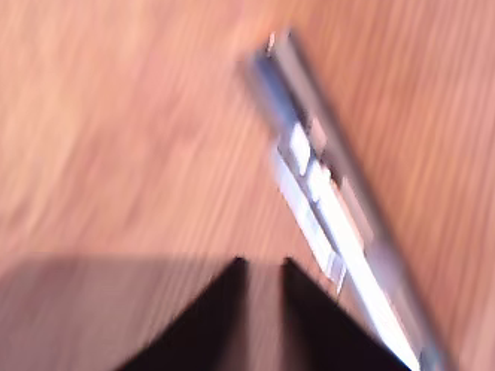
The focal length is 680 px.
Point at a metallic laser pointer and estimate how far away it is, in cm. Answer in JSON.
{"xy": [325, 191], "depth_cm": 17.9}
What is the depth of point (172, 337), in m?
0.10
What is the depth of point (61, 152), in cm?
16.7
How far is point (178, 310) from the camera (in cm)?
17.8
